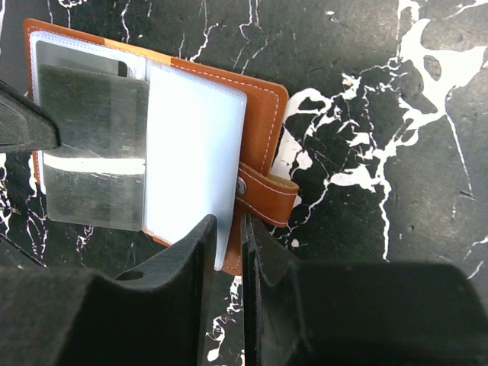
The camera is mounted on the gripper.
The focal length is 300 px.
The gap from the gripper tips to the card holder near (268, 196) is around 0.026 m.
